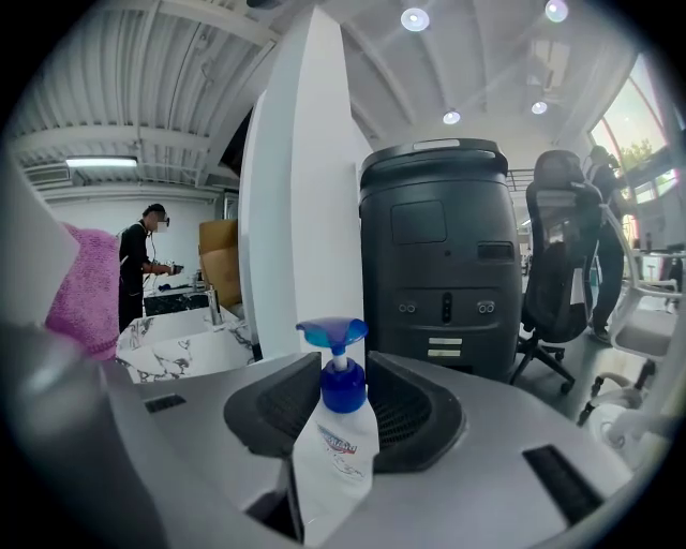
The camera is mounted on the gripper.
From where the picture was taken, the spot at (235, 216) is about 173 cm away.
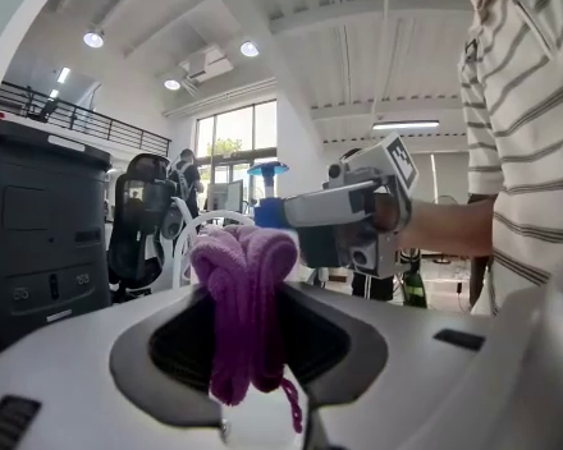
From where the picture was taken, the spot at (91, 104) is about 316 cm away.
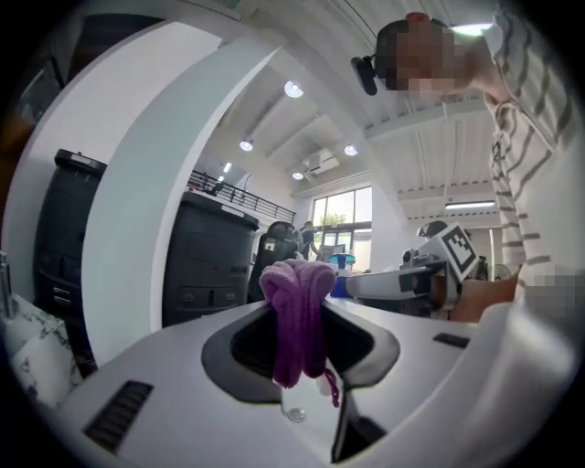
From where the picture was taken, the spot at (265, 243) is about 118 cm away.
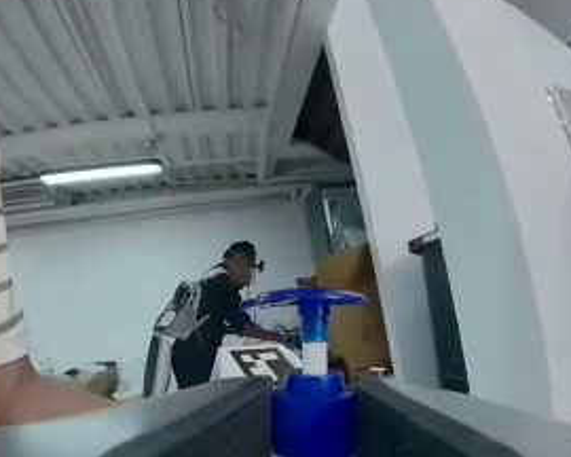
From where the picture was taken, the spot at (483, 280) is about 52 cm away.
